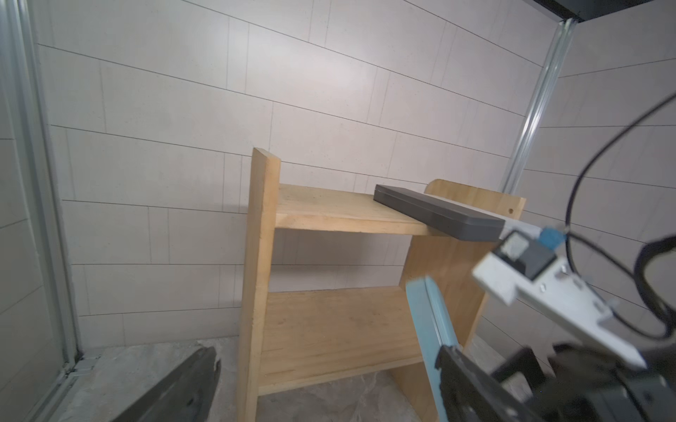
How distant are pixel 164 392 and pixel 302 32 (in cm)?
59.4

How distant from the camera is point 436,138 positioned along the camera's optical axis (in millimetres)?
684

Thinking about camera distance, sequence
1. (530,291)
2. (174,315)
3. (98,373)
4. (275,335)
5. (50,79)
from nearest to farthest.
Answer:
(530,291)
(275,335)
(50,79)
(98,373)
(174,315)

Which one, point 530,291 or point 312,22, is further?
point 312,22

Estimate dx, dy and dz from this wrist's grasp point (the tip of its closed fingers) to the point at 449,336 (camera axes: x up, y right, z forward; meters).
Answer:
(-0.025, 0.086, 0.072)

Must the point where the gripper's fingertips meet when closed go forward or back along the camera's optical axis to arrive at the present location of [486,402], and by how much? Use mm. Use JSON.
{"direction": "back", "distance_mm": 32}

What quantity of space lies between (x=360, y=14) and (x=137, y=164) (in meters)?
0.553

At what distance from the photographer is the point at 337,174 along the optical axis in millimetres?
624

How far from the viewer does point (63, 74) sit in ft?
1.344

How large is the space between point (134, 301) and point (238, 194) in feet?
1.106

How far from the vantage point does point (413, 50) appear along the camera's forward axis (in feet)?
1.899

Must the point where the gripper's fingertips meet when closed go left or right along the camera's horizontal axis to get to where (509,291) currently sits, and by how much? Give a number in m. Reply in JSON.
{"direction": "right", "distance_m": 0.131}

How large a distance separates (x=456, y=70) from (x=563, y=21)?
14.57 inches

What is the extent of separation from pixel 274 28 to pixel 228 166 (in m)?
0.281

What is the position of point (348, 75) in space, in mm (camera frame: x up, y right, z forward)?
(321, 46, 550)

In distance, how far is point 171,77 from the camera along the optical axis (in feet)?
1.491

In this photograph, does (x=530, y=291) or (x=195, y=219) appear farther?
(x=195, y=219)

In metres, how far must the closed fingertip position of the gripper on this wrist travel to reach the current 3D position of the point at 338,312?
0.373

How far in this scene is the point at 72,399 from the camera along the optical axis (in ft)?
1.423

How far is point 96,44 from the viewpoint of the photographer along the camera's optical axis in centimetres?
41.1

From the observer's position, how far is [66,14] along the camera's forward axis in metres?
0.390

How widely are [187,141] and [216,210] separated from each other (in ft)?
0.491

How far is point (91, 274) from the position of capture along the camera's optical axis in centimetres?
51.2

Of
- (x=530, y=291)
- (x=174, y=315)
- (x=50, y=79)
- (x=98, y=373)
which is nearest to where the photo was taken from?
(x=530, y=291)

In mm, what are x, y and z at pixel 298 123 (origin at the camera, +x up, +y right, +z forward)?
(216, -70, 552)

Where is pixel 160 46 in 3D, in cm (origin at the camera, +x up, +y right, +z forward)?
(30.4, -31.0, 43.6)

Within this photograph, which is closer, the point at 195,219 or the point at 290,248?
the point at 195,219
